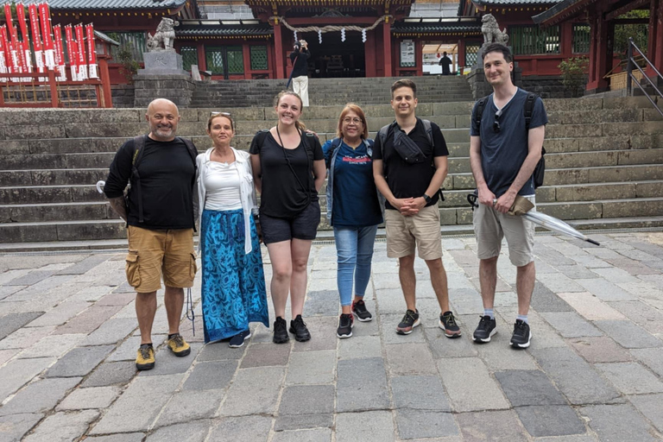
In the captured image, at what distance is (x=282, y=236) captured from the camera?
3018mm

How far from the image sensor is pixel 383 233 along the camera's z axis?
6363 millimetres

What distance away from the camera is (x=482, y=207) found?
2.97 metres

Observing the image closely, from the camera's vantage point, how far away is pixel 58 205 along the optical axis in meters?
6.71

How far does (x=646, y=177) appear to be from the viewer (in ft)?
23.2

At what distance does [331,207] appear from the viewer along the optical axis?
3.20m

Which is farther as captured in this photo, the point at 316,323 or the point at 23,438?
the point at 316,323

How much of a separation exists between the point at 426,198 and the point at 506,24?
56.5 ft

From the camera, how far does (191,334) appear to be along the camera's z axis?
11.0 ft

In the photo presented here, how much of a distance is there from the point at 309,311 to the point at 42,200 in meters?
5.39

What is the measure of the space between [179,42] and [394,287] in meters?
17.9

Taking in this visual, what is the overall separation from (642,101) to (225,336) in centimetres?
929

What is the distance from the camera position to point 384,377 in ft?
8.50

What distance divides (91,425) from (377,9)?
710 inches

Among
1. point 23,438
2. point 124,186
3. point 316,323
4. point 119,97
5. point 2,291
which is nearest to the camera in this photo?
point 23,438

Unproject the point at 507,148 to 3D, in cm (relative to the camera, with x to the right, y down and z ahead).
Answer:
(105, -43, 273)

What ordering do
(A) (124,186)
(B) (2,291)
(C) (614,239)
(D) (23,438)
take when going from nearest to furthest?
(D) (23,438)
(A) (124,186)
(B) (2,291)
(C) (614,239)

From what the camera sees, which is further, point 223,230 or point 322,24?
point 322,24

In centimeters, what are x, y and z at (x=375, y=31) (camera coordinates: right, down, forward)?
(183, -782, 1878)

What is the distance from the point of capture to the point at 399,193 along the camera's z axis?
9.95 ft

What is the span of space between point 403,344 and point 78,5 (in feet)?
63.0

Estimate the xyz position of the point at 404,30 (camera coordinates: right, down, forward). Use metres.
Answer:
(2.94, -7.67, 18.34)
